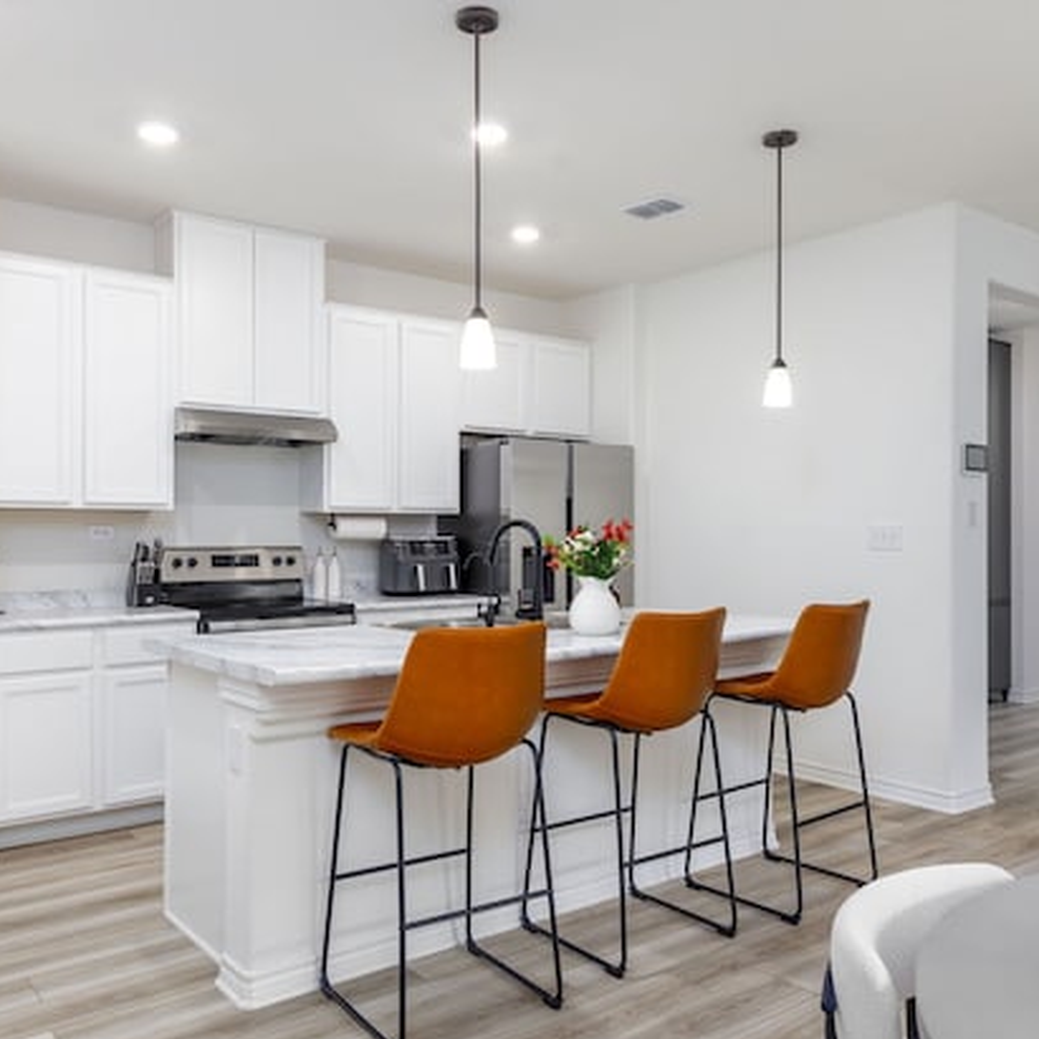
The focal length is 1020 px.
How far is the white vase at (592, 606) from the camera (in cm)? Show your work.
Opposite edges: (594, 577), (594, 636)
Physical span ≈ 19.6 cm
Span in the image = 636 - 577 = 59 px
Depth = focal length × physical span / span in the image = 1020 × 19.6 / 59 = 338.8 cm
